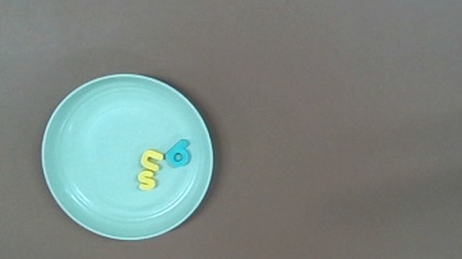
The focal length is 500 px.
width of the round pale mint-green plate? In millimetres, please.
198 mm
